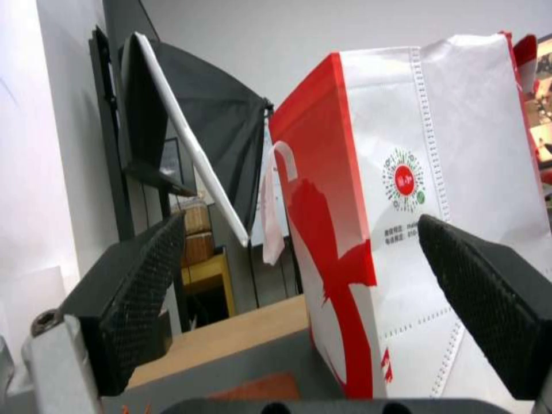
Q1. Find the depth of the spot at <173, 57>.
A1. 1112 mm

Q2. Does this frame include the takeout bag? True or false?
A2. true

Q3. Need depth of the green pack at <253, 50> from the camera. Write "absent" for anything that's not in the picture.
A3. absent

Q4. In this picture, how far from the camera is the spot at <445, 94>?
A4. 302 mm

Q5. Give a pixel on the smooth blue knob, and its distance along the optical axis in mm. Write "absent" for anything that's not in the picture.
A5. absent

